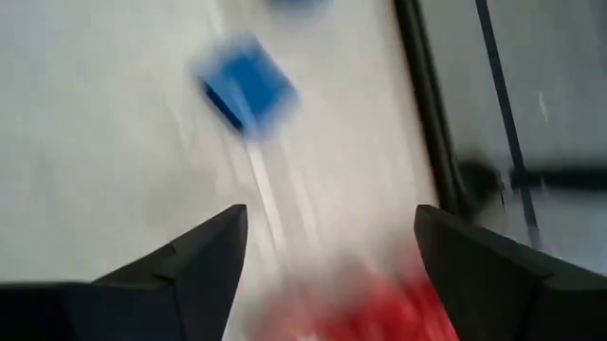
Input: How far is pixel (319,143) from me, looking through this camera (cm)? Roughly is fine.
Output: approximately 29 cm
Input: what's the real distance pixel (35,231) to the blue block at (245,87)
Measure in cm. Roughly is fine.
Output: approximately 19 cm
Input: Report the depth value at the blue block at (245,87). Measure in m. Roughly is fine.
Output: approximately 0.24 m
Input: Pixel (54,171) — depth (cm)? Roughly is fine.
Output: approximately 23 cm
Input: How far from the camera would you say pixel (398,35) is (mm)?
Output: approximately 327 mm
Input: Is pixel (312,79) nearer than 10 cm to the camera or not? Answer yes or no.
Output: no
